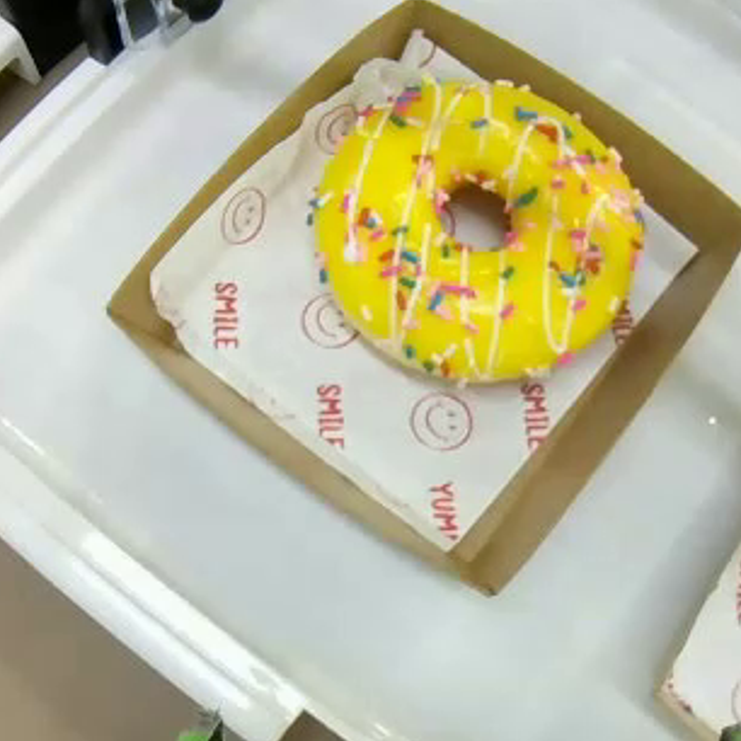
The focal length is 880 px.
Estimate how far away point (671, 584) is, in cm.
25.3
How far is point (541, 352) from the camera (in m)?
0.232
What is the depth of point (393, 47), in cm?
24.9
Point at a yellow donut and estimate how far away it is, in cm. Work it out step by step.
Pixel: (461, 313)
Edge pixels: (339, 150), (613, 314)
Size in the image = sqrt((613 - 339)**2 + (314 - 150)**2) = 319 px
Actual size ~ 9.0 cm
Distance = focal length * actual size / size in the image = 880 * 9.0 / 319 = 24.8 cm
